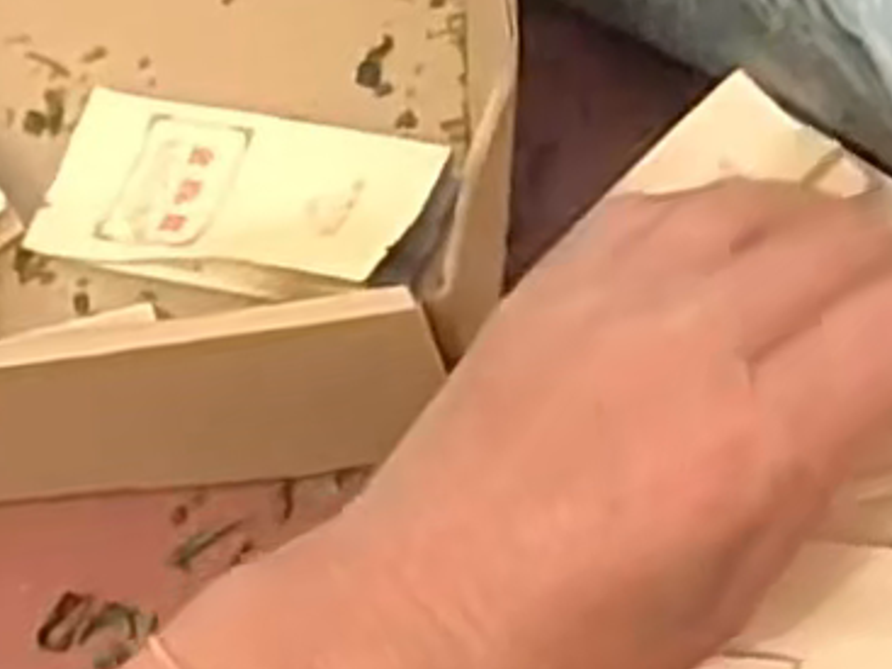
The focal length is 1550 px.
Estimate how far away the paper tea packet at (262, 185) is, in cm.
41.2
